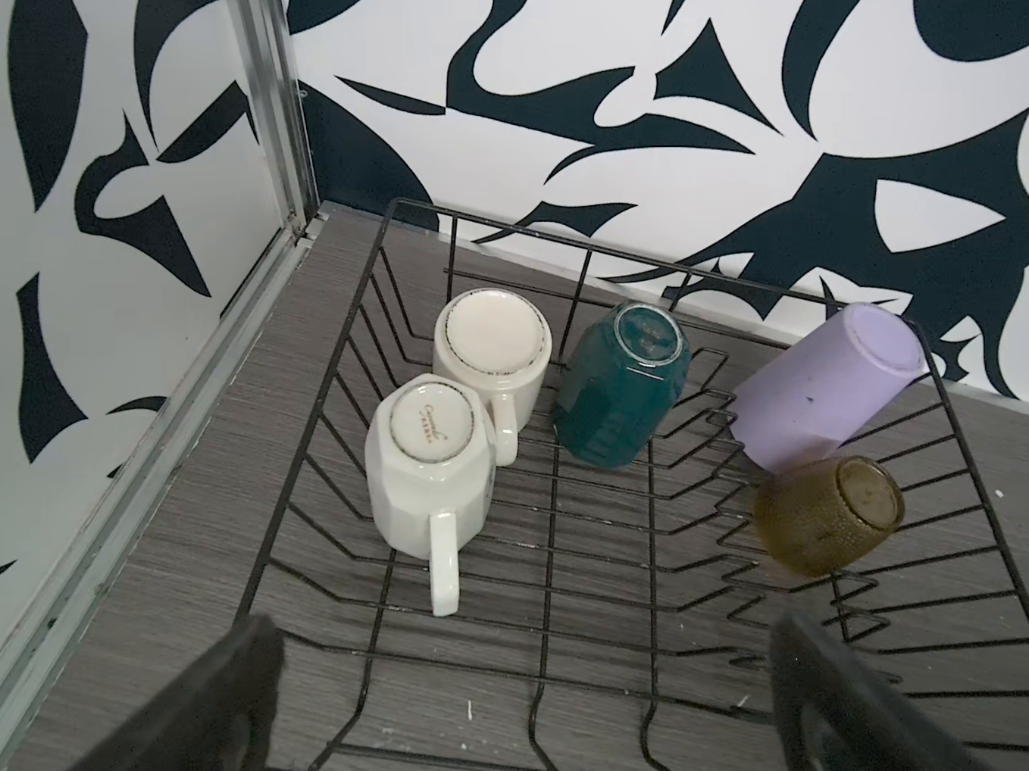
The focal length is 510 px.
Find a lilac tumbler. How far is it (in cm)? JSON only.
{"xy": [802, 405], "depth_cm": 37.8}
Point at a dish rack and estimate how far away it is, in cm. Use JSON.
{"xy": [580, 702], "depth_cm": 32.9}
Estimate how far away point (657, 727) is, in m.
0.331
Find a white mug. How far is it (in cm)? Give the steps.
Position in the image: (494, 335)
Edge pixels: (433, 354), (539, 390)
Size in the image = √((539 - 433)² + (390 - 354)²) = 112 px
Actual size ≈ 7.3 cm
Depth = focal length × actual size / size in the image = 510 × 7.3 / 112 = 33.2 cm
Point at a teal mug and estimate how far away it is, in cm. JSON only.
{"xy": [625, 370], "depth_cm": 31.8}
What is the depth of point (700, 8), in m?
0.372
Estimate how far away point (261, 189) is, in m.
0.507
